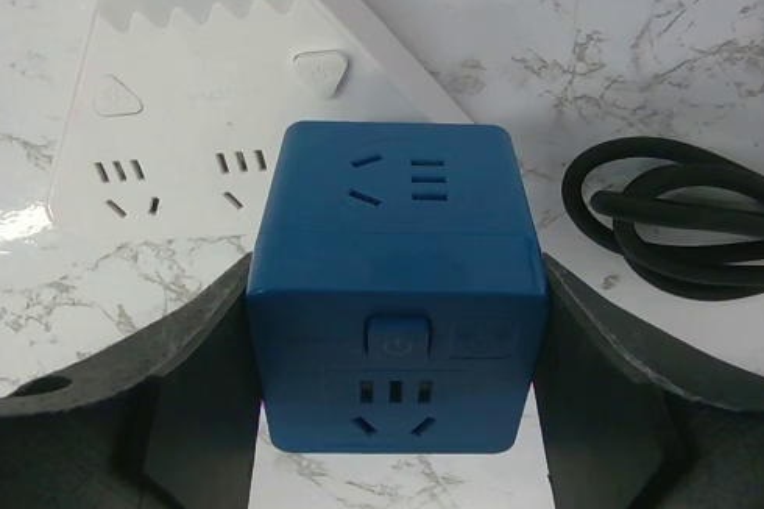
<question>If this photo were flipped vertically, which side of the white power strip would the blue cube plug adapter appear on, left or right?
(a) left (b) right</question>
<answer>(b) right</answer>
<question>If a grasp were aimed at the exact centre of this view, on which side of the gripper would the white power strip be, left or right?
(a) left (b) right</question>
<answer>(a) left</answer>
